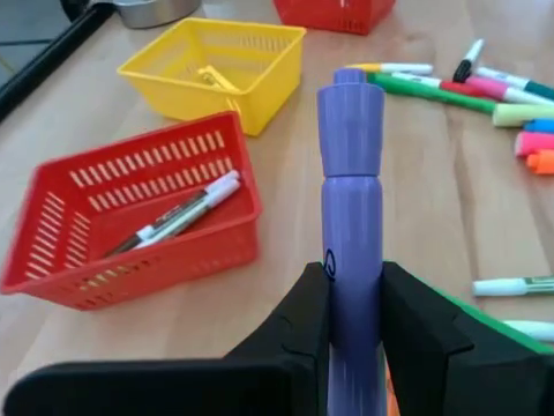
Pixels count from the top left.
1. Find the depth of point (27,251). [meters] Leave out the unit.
0.252
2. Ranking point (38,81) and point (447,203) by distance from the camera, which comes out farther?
point (38,81)
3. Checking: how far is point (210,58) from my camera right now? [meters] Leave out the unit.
0.442
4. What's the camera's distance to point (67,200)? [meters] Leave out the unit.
0.307
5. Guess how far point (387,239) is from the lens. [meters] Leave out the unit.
0.258
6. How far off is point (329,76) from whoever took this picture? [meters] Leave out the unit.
0.408
